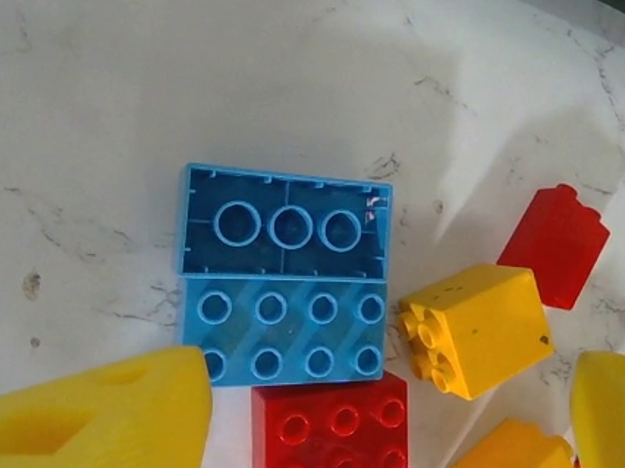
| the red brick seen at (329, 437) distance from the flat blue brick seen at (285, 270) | 0.05 metres |
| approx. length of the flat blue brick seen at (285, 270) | 0.06 metres |
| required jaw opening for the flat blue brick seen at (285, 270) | 0.03 metres |
